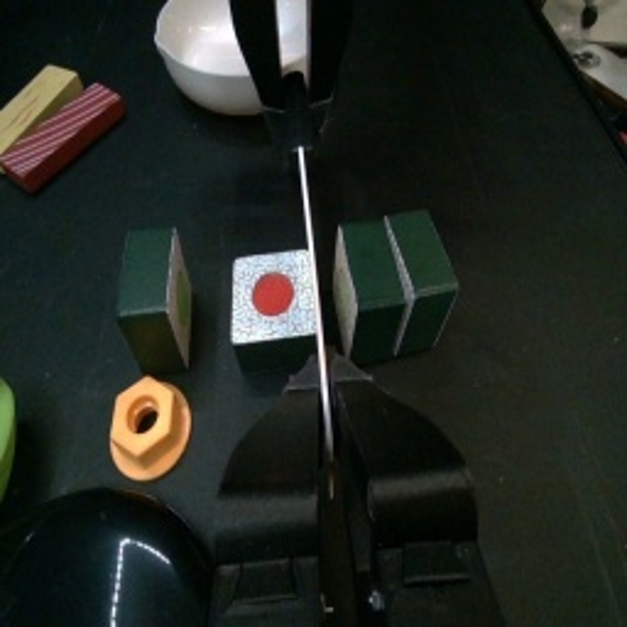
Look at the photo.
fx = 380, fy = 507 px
The surface at (464, 566): more than 2.1in from the lens or not? Answer: yes
Find the depth of the surface at (456, 513). (Unit: inches) Round it. Answer: Looks like 3in.
Along the viewing direction, how far away is the surface at (400, 449), in inches? Round it. Answer: It's about 3in away.
